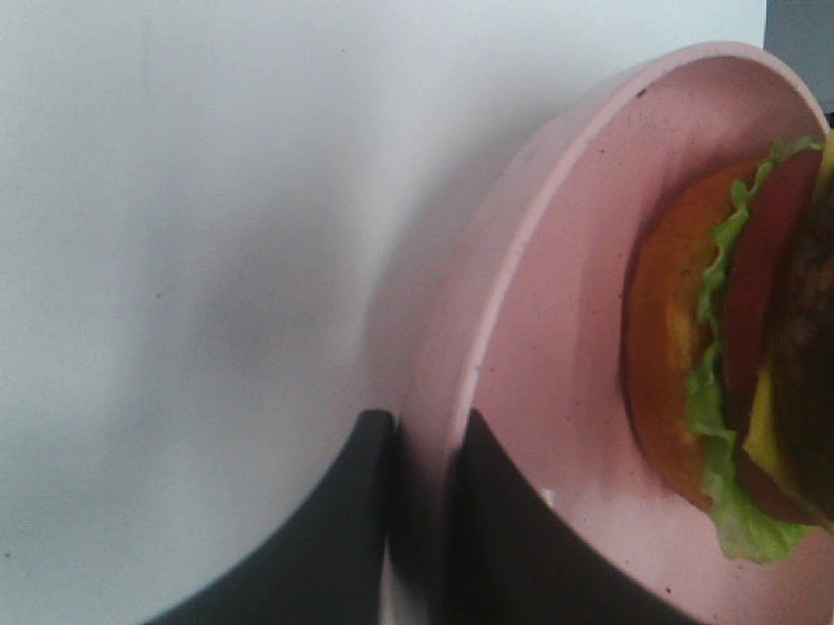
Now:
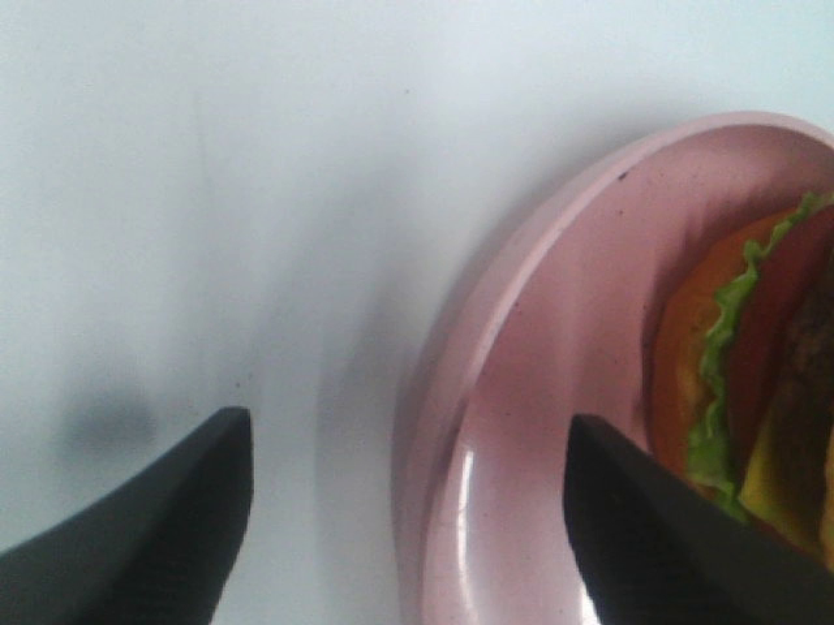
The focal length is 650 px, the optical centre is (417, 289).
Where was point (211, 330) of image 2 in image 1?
[134, 249]
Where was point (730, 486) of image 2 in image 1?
on the gripper
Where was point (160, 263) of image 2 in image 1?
[92, 182]
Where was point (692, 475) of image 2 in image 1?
on the gripper
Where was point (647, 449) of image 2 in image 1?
on the gripper
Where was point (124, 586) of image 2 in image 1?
on the gripper
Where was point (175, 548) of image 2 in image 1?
on the gripper
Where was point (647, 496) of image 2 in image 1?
on the gripper
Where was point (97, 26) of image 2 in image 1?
out of view
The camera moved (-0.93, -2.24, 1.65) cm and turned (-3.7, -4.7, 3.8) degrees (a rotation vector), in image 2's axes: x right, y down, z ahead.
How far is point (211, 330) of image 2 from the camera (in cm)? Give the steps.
Match in image 1: (134, 249)
Lens distortion: small
With the camera's turn undone = (134, 249) rotated by (3.7, 4.7, -3.8) degrees = (191, 225)
Parallax in y = 225 − 330 = -105 px
Pixels from centre = 225 − 289 = -64 px
Depth = (focal length × move down − pixels from centre × move ahead) / parallax = (650 × (-2.24) − (-64) × 1.65) / (-105) = (-1456 − (-105.6)) / (-105) = -1350.4 / (-105) = 12.9 cm
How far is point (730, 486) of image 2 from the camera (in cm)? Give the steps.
Match in image 1: it moves with the camera, so can't triangulate
Estimated depth ≈ 8.4 cm
